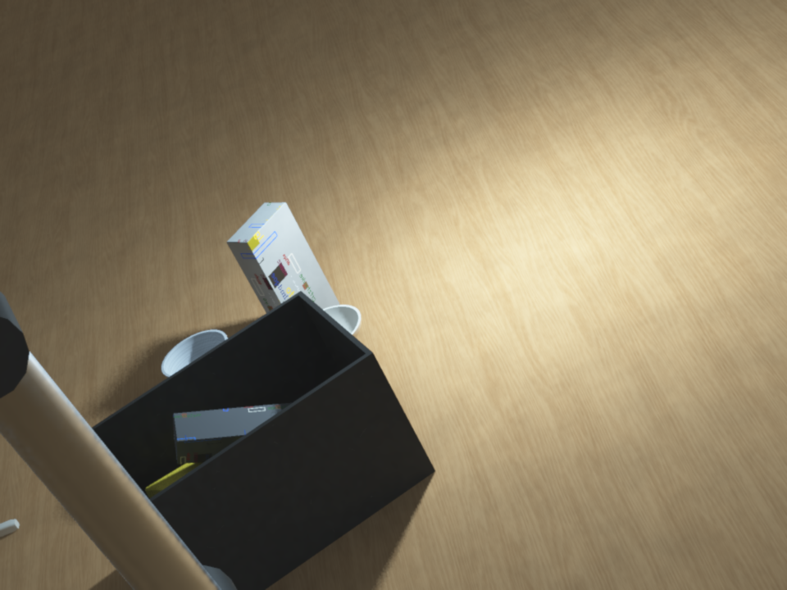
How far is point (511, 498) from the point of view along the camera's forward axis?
1.621 metres

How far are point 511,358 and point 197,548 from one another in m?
0.439

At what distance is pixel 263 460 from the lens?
161.3cm

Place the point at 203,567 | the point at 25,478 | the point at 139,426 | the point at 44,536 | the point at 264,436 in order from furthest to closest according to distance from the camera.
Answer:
the point at 25,478
the point at 44,536
the point at 139,426
the point at 264,436
the point at 203,567

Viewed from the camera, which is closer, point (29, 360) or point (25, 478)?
point (29, 360)

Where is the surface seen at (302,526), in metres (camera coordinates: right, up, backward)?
(-0.096, -0.244, -1.659)

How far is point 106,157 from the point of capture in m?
2.860

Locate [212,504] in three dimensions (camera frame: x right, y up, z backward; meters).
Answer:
(-0.184, -0.213, -1.604)

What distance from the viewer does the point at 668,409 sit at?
1.633 meters

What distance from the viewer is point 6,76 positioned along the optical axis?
3.504m

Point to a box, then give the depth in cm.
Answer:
(279, 259), 199.7 cm

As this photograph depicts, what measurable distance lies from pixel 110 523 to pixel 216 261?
108.2 cm

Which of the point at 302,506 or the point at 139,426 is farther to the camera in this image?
the point at 139,426

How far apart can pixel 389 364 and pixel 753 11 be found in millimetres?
806

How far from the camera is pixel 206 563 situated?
63.92 inches

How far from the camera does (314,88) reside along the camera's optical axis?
2.723 meters

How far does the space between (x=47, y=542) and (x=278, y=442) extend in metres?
0.451

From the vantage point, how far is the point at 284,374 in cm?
181.6
